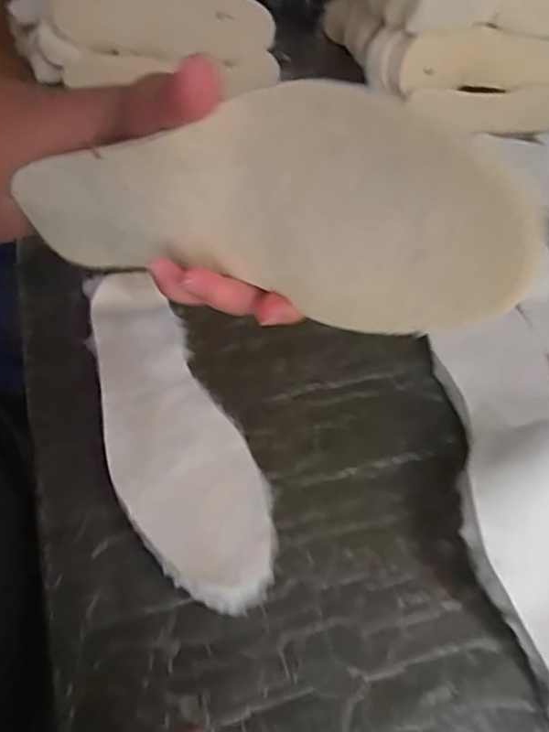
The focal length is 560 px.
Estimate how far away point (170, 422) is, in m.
0.405
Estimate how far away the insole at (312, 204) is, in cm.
24.9
